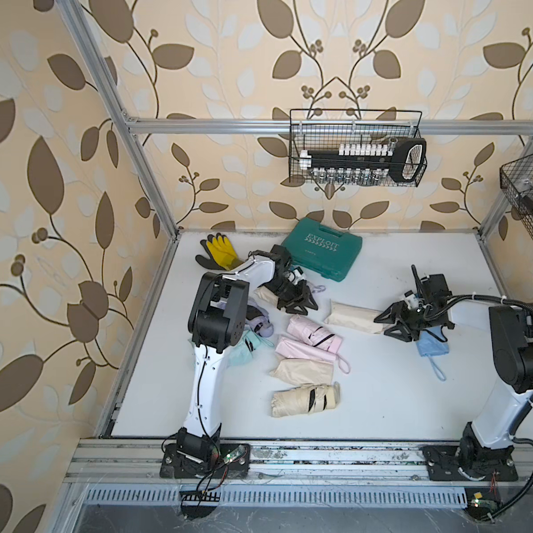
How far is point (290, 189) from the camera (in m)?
1.114
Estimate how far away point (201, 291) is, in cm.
62.5
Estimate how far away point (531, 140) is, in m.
0.969
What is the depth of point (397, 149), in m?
0.825
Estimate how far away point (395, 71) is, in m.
0.837
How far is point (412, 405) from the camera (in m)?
0.859
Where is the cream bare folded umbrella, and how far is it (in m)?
(306, 398), 0.807 m
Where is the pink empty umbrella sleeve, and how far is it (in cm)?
(287, 347), 90.5 cm
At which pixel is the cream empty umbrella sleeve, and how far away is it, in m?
(299, 372), 0.869 m
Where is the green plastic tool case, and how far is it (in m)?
(327, 252), 1.109 m
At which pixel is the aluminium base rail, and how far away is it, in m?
(340, 461), 0.763 m
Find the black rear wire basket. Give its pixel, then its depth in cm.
(341, 147), 82.4 cm
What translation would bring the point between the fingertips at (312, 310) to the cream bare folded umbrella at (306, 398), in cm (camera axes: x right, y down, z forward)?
-1.7, 18.8, -19.5
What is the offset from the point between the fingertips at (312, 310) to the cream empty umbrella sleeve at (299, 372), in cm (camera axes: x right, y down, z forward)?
-3.6, 14.7, -13.2
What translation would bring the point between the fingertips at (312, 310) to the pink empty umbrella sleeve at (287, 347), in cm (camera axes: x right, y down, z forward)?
-7.0, 8.8, -9.6
